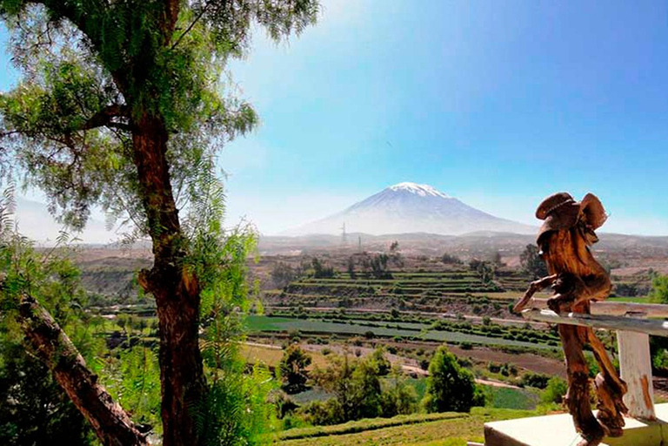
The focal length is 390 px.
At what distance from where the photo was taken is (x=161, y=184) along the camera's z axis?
97.7 inches

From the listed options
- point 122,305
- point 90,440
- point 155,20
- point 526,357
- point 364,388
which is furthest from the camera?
point 526,357

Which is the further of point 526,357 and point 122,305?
point 526,357

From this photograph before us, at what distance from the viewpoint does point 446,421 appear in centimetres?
1577

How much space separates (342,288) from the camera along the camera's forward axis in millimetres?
68125

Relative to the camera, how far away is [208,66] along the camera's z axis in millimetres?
2777

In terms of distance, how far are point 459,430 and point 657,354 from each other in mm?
9592

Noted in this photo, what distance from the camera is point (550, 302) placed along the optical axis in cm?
234

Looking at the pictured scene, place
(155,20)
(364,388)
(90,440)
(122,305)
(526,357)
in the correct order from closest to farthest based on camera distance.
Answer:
(155,20) → (122,305) → (90,440) → (364,388) → (526,357)

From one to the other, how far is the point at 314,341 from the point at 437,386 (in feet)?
78.7

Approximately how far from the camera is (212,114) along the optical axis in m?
2.93

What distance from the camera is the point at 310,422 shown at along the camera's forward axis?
23.4m

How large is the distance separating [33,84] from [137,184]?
88 centimetres

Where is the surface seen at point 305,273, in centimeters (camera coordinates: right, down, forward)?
(-520, 936, 7144)

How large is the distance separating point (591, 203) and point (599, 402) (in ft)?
3.98

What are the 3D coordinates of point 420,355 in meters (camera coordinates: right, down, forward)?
(9.35, 14.33, 41.97)

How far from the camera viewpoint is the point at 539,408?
18609mm

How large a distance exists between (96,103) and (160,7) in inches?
28.6

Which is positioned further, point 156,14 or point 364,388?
point 364,388

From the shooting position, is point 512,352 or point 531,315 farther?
point 512,352

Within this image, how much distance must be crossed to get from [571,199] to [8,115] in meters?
3.50

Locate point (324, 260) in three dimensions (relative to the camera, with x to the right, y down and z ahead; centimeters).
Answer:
(-183, 741, 7781)

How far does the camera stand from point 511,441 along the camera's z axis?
2.53 meters
